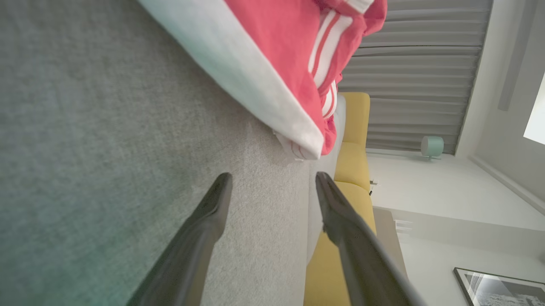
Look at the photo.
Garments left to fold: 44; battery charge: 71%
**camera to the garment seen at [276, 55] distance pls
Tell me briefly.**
About 7.5 centimetres.

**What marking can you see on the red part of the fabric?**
It has white stripes.

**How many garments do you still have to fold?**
44 garments

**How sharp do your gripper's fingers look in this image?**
Blurry and out of focus

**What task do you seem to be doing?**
Handling or folding a garment

